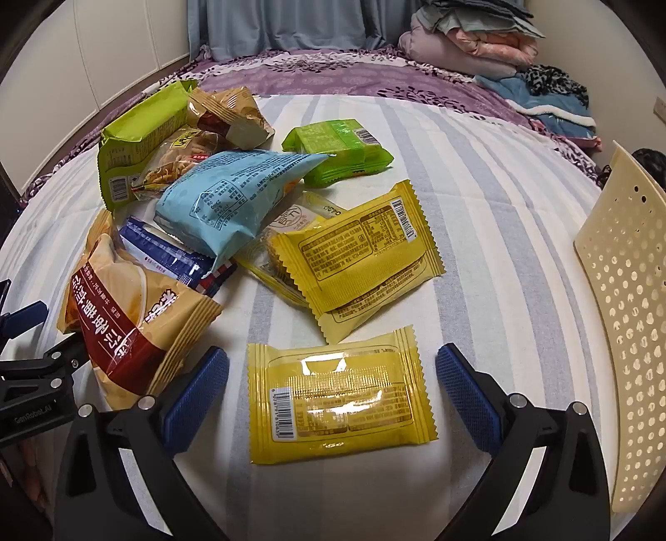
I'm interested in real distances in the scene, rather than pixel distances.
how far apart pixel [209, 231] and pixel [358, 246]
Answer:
Around 0.068 m
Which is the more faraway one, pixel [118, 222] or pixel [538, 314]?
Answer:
Pixel [118, 222]
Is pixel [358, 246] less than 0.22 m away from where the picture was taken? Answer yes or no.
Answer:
Yes
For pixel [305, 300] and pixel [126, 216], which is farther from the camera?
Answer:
Pixel [126, 216]
